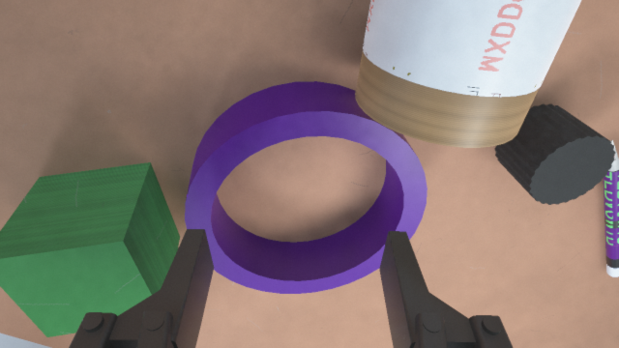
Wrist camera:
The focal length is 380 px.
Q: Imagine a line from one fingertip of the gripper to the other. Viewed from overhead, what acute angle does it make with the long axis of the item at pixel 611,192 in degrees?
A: 60°
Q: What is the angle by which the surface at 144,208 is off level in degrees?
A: 90°
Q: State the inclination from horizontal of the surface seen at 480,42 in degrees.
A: 20°
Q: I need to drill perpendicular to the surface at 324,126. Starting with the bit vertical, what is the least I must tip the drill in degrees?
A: 0°
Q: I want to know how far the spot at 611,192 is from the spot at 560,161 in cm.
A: 7 cm
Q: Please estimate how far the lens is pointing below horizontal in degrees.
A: 53°
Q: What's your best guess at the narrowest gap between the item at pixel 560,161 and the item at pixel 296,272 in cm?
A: 4 cm
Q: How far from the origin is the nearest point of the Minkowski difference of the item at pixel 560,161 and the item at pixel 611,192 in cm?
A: 2 cm
